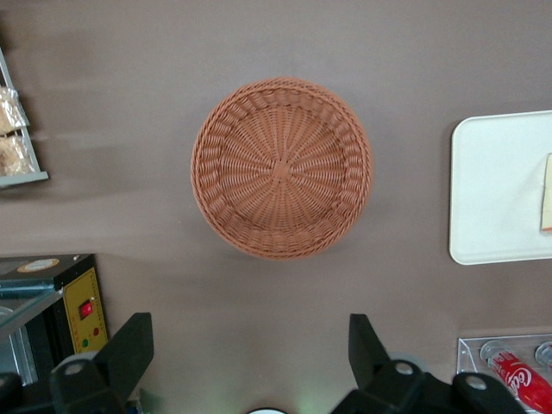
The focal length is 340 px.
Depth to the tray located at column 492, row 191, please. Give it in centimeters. About 59.4 cm.
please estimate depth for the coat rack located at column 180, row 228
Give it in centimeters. No coat rack in this image.
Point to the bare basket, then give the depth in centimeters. column 282, row 168, 58.1 cm
